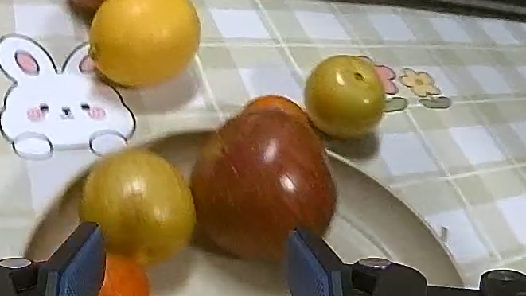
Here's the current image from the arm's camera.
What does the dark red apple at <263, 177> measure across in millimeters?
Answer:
56
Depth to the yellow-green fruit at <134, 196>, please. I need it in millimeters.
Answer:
219
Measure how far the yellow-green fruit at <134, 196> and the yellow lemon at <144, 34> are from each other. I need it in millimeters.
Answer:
108
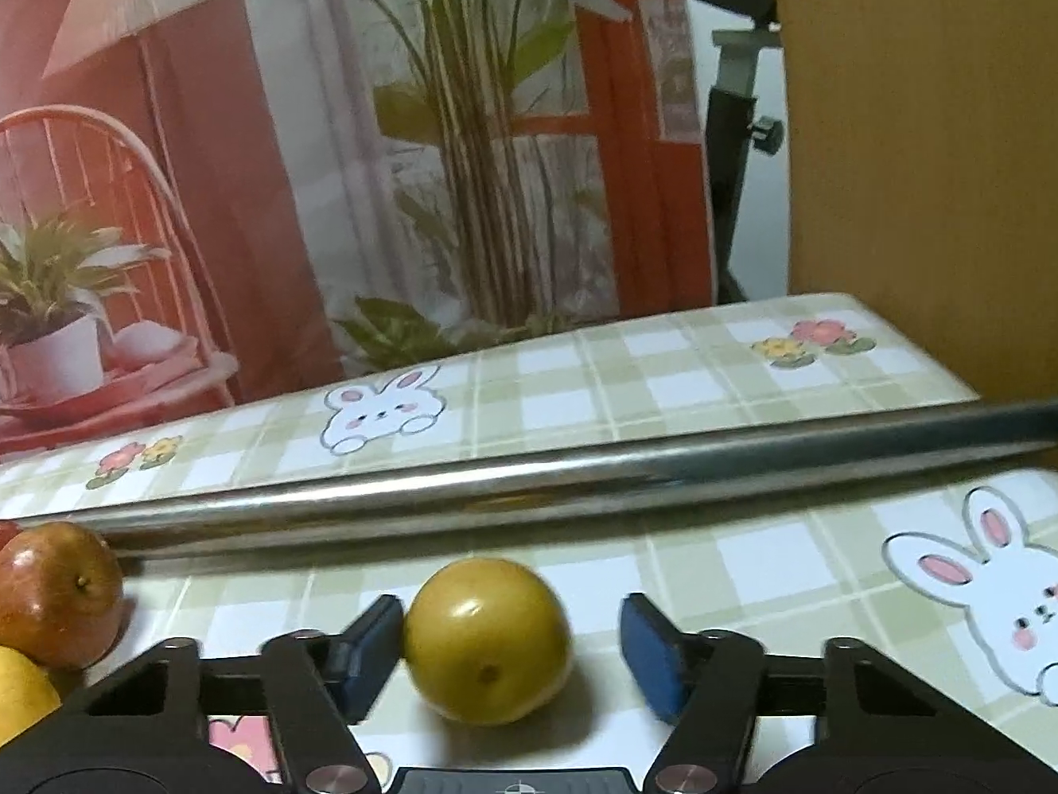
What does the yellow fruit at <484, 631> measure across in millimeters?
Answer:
43
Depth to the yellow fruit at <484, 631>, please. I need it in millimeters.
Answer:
141
